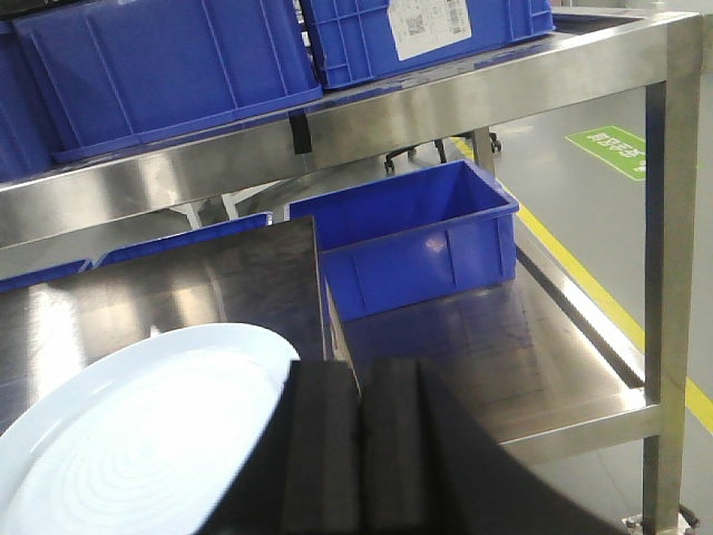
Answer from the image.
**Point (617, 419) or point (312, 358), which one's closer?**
Point (312, 358).

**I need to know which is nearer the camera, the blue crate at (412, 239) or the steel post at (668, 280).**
The steel post.

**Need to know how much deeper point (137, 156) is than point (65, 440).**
About 0.24 m.

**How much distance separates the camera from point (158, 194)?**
About 0.58 m.

